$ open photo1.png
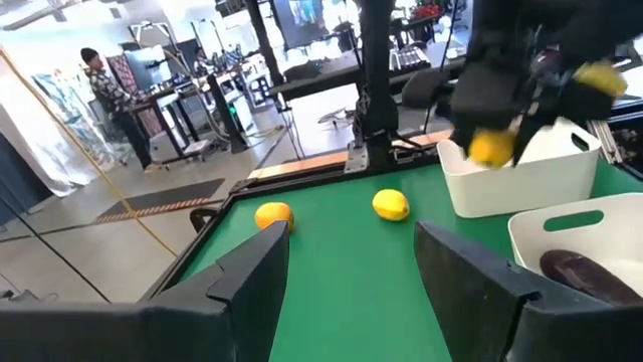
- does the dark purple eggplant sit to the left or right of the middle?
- right
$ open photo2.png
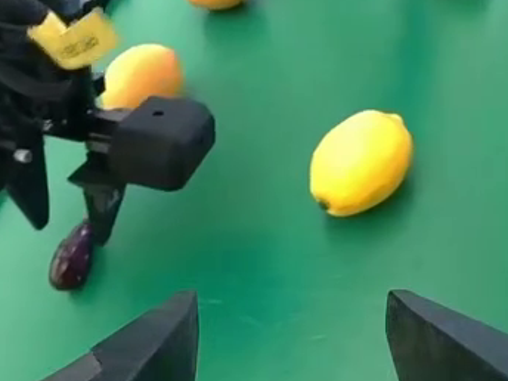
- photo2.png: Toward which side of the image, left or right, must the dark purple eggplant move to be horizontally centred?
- right
